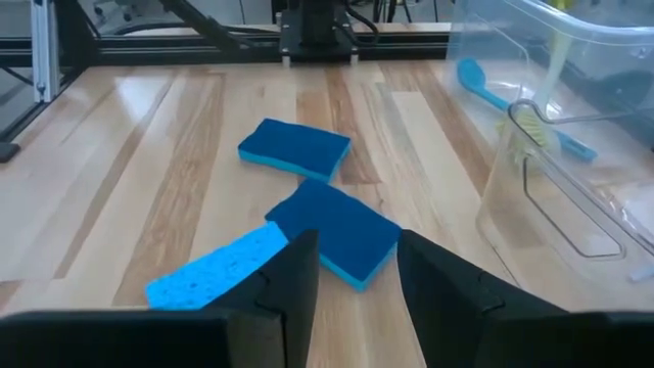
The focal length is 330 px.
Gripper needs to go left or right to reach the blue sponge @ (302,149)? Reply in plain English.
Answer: Left, judging by the image.
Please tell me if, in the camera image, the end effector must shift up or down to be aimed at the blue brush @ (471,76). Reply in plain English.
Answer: Up, in the camera frame.
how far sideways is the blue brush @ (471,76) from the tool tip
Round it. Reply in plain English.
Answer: Looks like 0.18m to the right.
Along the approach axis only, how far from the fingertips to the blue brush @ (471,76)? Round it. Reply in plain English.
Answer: 0.37m along the approach axis.
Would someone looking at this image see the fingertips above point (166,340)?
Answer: Yes.
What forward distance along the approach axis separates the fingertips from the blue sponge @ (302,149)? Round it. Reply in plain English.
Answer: 0.26m or so.
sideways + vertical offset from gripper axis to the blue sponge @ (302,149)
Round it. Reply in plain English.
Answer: Go 0.04m to the left and 0.04m down.
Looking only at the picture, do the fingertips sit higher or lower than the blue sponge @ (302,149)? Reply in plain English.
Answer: The fingertips are lower in the picture.
